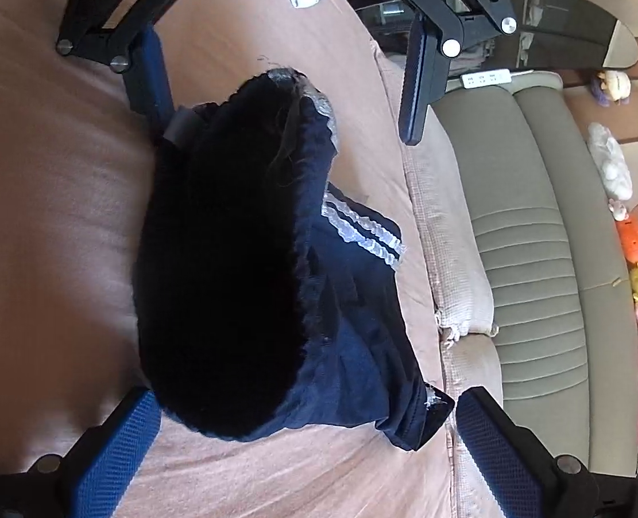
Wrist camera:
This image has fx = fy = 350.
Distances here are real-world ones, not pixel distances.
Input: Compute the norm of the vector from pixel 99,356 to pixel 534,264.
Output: 1037 mm
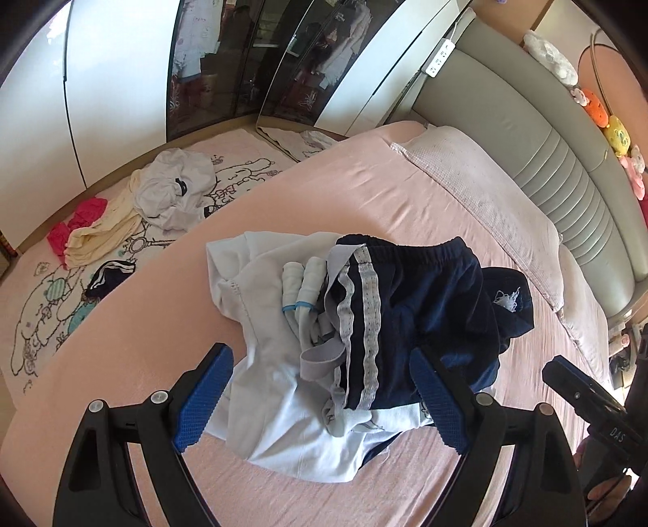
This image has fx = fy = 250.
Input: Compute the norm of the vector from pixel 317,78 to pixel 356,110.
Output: 462 mm
